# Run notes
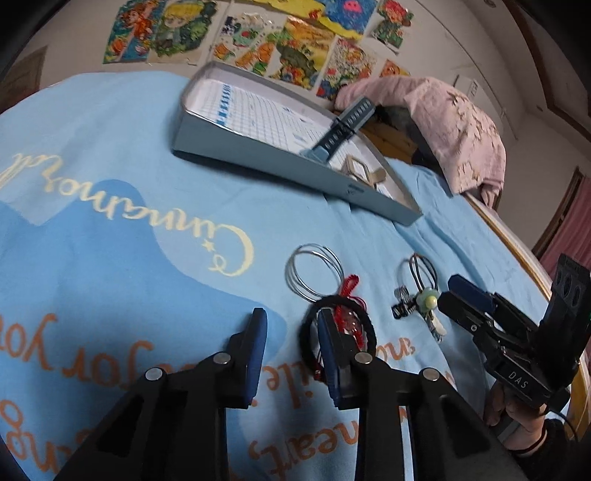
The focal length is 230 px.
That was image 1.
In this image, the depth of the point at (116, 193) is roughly 108 millimetres.
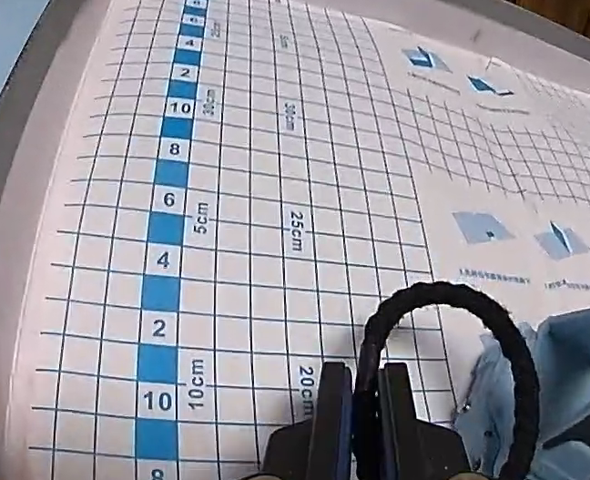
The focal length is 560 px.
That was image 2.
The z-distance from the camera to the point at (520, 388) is 122 millimetres.
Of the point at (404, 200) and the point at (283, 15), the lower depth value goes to the point at (404, 200).
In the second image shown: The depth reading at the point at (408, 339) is 155 millimetres.
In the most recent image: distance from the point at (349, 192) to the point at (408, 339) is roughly 54 millimetres
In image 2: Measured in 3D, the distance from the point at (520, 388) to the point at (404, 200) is 84 millimetres.
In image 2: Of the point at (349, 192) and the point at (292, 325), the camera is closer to the point at (292, 325).
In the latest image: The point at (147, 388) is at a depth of 130 millimetres.
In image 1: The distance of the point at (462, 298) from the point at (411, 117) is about 661 millimetres.
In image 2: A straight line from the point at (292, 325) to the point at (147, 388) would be 42 millimetres long.
